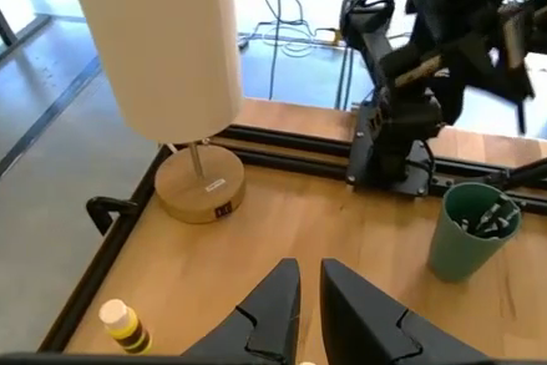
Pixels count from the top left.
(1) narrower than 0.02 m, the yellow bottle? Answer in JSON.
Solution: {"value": false}
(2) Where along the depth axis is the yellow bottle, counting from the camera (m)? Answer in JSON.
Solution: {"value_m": 0.43}
